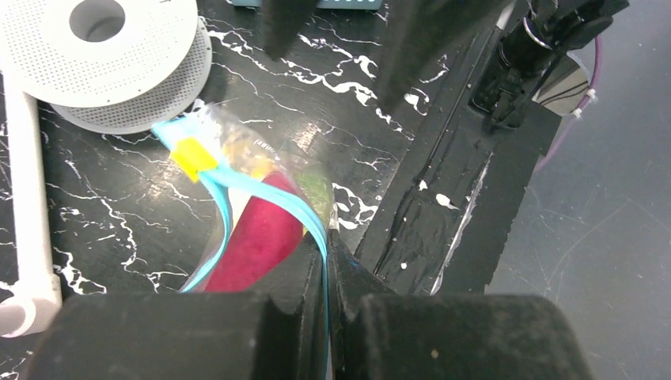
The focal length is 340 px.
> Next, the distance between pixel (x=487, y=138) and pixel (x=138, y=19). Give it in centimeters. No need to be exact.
Around 42 centimeters, point to point.
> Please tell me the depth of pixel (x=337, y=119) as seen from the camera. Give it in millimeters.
412 millimeters from the camera.
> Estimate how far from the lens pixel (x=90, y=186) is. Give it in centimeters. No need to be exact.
Looks like 37 centimeters.
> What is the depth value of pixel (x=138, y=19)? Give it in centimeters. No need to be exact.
That's 35 centimeters.
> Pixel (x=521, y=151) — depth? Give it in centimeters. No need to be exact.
42 centimeters or so.
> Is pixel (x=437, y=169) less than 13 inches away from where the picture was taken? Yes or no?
No
